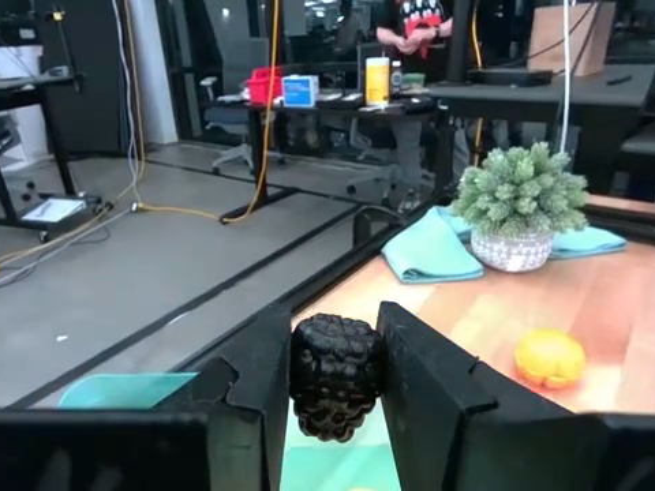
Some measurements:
The distance from the camera to the dark bumpy berry @ (x=333, y=377) is 0.08 m.
How much farther pixel (x=198, y=47) is than pixel (x=365, y=403) from the camera: 4.29 m.
The distance from the camera to pixel (x=130, y=299) is 2.08 m.
Seen from the camera, pixel (x=556, y=205) lies at a depth of 0.49 m.
